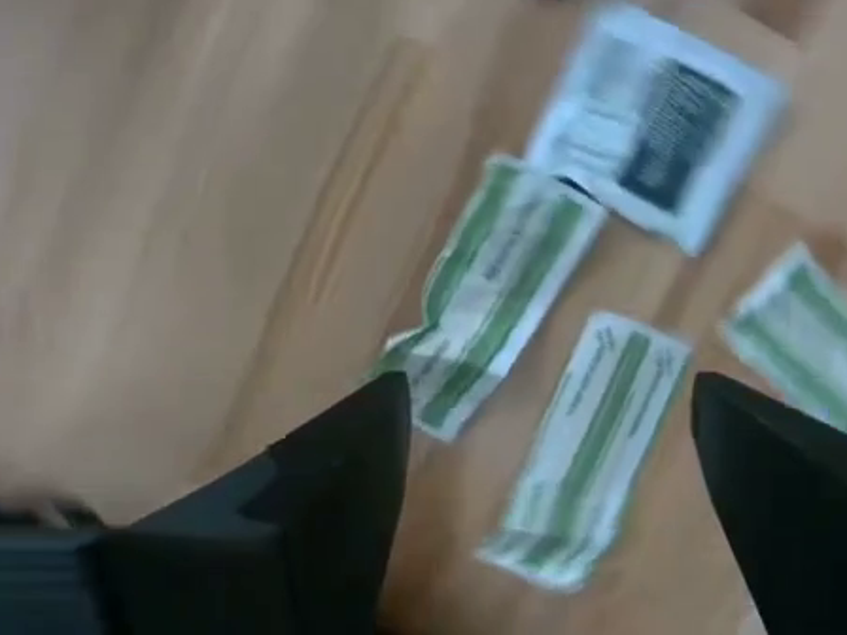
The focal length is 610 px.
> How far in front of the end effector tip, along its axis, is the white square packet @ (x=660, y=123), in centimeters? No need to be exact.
8
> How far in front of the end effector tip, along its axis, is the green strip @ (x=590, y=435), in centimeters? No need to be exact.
6
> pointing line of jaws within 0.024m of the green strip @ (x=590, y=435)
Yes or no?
no
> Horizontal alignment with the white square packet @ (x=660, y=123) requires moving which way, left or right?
right
